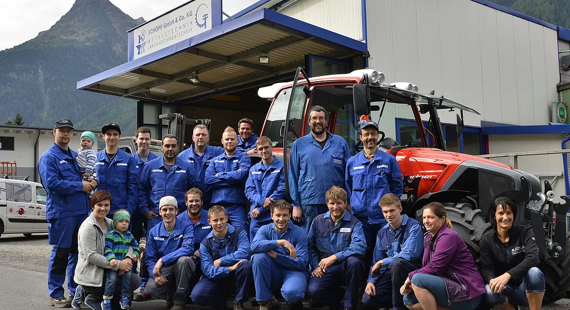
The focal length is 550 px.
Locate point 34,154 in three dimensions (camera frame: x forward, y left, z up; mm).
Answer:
(32091, 14660, 15)

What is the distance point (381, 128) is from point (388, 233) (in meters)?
1.39

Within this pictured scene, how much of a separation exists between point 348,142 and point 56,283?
3648 millimetres

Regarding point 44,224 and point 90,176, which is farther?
point 44,224

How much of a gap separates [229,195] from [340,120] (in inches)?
64.1

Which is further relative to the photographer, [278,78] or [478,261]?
[278,78]

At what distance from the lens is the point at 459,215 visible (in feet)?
17.7

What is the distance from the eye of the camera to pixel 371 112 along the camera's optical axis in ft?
20.5

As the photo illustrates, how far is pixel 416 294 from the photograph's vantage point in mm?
4717

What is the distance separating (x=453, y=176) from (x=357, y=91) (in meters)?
1.36

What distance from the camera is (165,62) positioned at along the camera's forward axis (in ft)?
49.9

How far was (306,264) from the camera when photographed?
223 inches

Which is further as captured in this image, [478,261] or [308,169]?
[308,169]

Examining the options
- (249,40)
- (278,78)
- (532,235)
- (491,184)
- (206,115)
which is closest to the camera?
(532,235)

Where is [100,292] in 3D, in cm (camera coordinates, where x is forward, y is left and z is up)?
(570, 193, -144)

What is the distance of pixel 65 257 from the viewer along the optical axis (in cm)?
613

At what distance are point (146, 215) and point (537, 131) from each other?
1252 cm

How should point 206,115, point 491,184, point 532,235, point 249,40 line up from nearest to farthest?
point 532,235, point 491,184, point 249,40, point 206,115

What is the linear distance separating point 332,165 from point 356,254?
1.03 meters

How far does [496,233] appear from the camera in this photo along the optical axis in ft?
16.2

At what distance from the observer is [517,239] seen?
4840 mm

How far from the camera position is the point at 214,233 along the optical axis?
5.91 metres

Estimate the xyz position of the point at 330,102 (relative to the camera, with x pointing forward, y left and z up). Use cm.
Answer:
(652, -54, 63)
